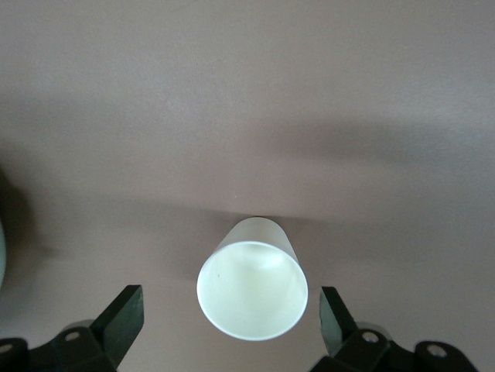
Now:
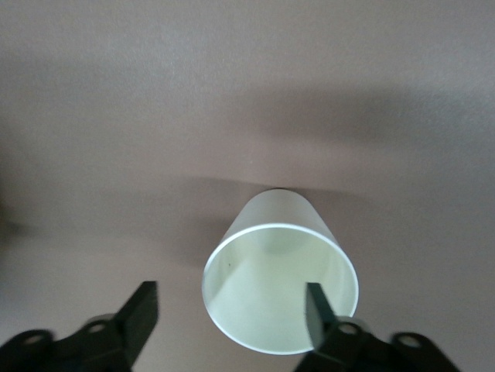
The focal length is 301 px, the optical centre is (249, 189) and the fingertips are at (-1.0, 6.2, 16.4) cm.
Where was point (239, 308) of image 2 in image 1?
[226, 308]
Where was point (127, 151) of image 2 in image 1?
[133, 183]
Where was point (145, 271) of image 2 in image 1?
[152, 285]
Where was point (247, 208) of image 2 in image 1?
[232, 231]
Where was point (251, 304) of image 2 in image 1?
[236, 306]
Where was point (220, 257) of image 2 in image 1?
[210, 268]
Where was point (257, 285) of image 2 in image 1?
[240, 292]
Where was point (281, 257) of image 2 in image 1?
[258, 272]
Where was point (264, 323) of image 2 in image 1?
[245, 319]
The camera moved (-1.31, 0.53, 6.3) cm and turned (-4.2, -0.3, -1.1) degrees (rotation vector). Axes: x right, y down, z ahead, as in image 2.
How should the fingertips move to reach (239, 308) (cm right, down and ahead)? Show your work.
Same point in image 1: (226, 308)
Lens distortion: small
Without the rotation = (226, 308) rotated by (4.2, 0.3, 1.1) degrees = (226, 283)
Shift in y = 283 − 308 = -25 px
Pixels from centre = 283 − 189 = 94 px
Depth = (focal length × move down − pixels from centre × move ahead) ÷ shift = (301 × 0.53 − 94 × 6.3) ÷ (-25) = (159.53 − 592.2) ÷ (-25) = -432.67 ÷ (-25) = 17.3 cm
Right of the camera = (x − centre x) × depth ÷ focal length = (239 − 249) × 17.3 ÷ 301 = -0.6 cm
Down from the camera = (y − centre y) × depth ÷ focal length = (308 − 189) × 17.3 ÷ 301 = 6.8 cm
From the fingertips = (right, down, depth) − fingertips = (-0.6, 6.8, 17.3) − (-1.0, 6.2, 16.4) = (0.4, 0.6, 0.9) cm
Between the fingers? maybe
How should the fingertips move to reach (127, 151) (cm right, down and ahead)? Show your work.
Same point in image 1: (133, 183)
Lens distortion: small
Without the rotation = (133, 183) rotated by (4.2, 0.3, 1.1) degrees = (135, 159)
Shift in x = 135 − 127 = 8 px, too small to triangulate
Depth ≈ 21.7 cm
Right of the camera = (x − centre x) × depth ÷ focal length = (127 − 249) × 21.7 ÷ 301 = -8.8 cm
Down from the camera = (y − centre y) × depth ÷ focal length = (151 − 189) × 21.7 ÷ 301 = -2.7 cm
From the fingertips = (right, down, depth) − fingertips = (-8.8, -2.7, 21.7) − (-1.0, 6.2, 16.4) = (-7.8, -8.9, 5.3) cm
Between the fingers? no
